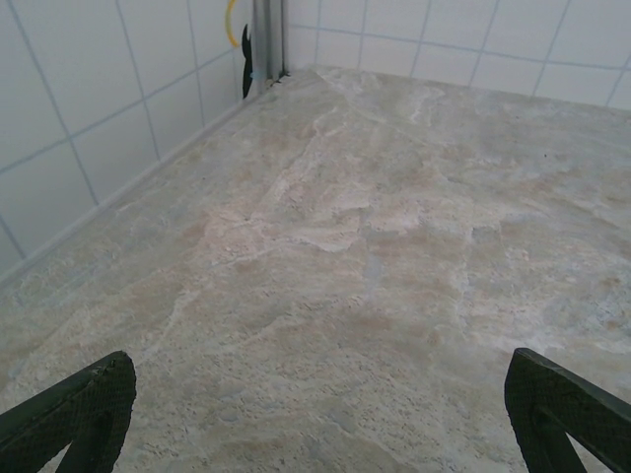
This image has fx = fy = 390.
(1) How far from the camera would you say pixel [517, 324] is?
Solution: 193 millimetres.
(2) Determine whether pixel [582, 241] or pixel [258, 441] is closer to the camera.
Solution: Pixel [258, 441].
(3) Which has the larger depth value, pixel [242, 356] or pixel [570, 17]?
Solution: Pixel [570, 17].
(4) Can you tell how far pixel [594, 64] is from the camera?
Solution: 425 millimetres.
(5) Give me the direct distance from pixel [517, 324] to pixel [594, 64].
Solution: 392 millimetres.
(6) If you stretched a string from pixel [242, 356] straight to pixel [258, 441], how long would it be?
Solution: 39 millimetres.
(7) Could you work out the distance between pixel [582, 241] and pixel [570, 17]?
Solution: 307 millimetres.
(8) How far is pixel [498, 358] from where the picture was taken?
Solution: 178 millimetres.
